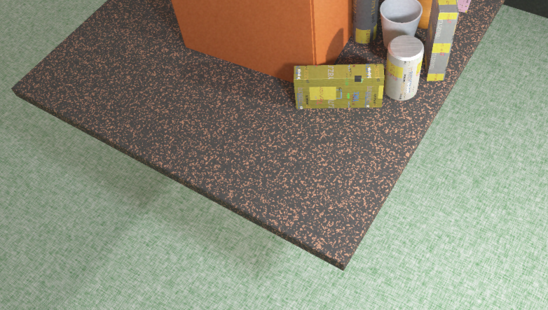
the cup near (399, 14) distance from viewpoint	47.7 inches
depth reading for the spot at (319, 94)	43.9 inches
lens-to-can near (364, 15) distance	46.0 inches
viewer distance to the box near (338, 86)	43.0 inches
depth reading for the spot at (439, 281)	62.5 inches
